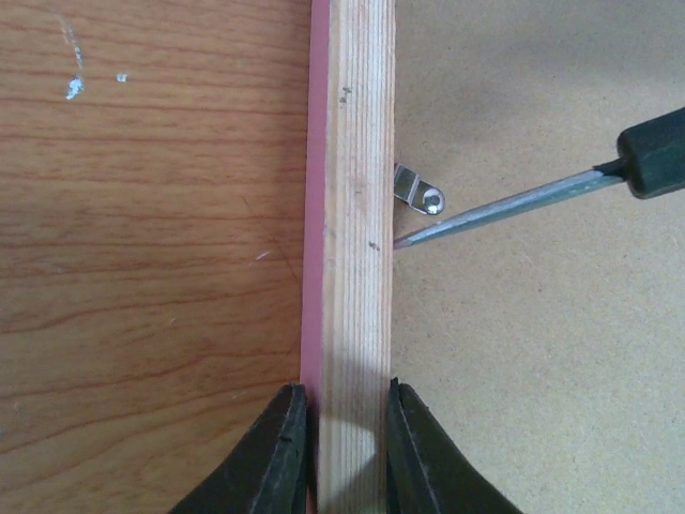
The surface at (x=148, y=495) lies at roughly 9.0 centimeters from the camera.
The z-distance from the camera to the surface at (x=145, y=298) is 9.3 centimeters.
From the lens, the surface at (x=387, y=343) is about 8.6 centimeters away.
The picture puts the surface at (x=488, y=152) at a depth of 11.5 centimeters.
Looking through the camera, the surface at (x=398, y=222) is about 10.6 centimeters away.
The distance from the surface at (x=398, y=222) to the surface at (x=488, y=152) is 3.4 centimeters.
